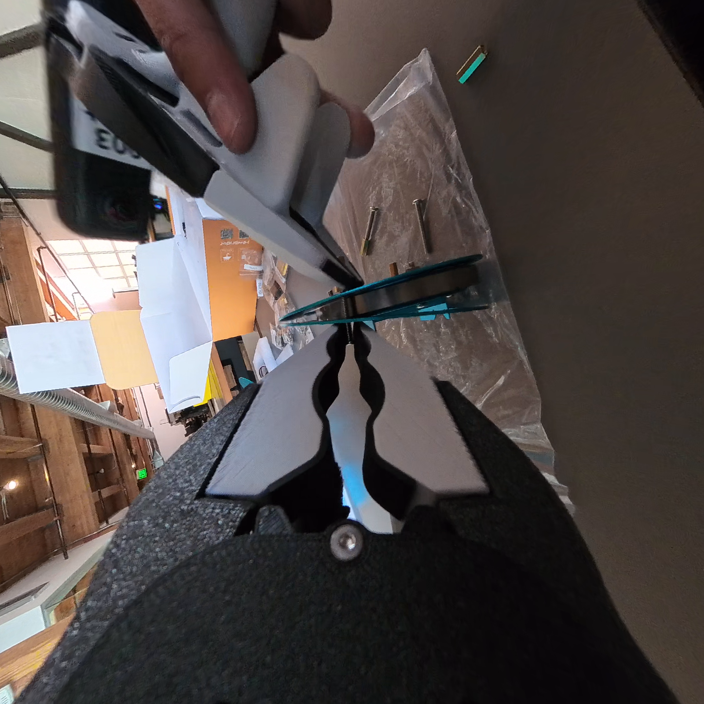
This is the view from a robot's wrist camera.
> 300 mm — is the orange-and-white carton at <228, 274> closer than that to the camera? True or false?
False
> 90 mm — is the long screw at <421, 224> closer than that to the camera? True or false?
False
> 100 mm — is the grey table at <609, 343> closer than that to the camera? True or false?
False
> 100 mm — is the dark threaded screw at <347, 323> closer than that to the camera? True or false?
False
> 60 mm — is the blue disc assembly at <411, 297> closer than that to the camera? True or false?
False
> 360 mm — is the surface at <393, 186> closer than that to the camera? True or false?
True
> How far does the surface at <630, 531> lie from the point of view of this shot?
Approx. 152 mm
